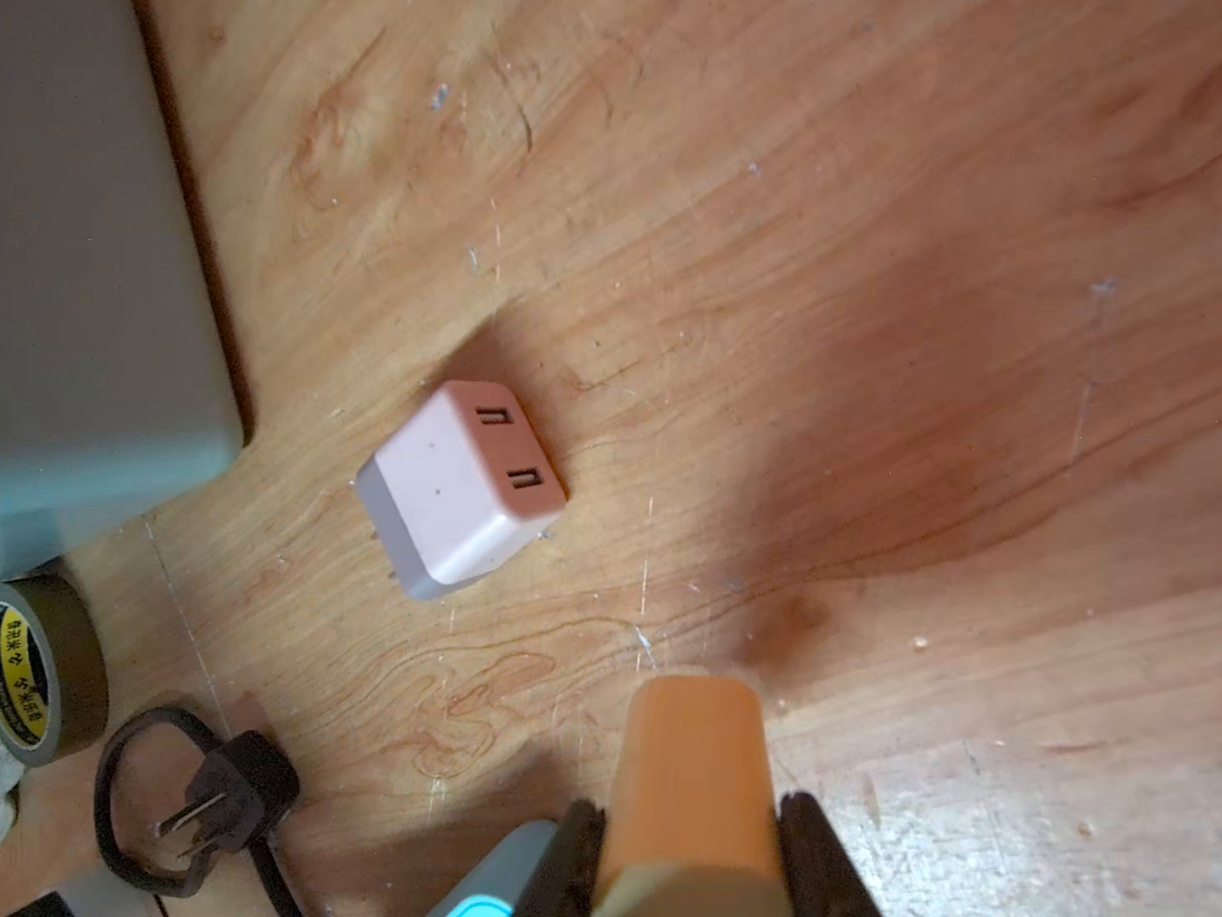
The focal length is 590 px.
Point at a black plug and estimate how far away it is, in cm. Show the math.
Position in the image: (241, 792)
Endpoints: (195, 775), (270, 828)
Size in the image = sqrt((270 - 195)^2 + (828 - 775)^2) = 92 px
True size ≈ 3.8 cm
Distance from the camera = focal length * true size / size in the image = 590 * 3.8 / 92 = 24.4 cm
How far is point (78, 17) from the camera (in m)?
0.20
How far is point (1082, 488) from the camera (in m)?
0.11
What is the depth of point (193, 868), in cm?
29.2
